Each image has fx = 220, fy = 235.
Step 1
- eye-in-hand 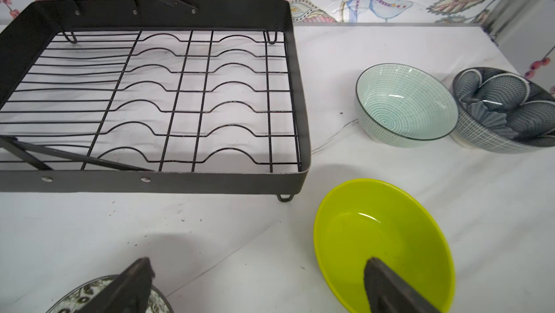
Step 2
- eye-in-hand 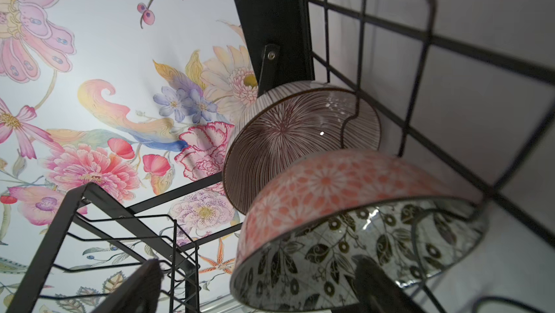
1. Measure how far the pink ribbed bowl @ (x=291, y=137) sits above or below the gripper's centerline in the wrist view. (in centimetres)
1.0cm up
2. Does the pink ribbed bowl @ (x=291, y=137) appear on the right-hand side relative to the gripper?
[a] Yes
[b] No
a
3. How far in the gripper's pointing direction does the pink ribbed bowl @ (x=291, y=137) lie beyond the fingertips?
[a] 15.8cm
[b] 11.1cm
b
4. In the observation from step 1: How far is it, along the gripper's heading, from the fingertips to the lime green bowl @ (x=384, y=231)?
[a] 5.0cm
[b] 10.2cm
b
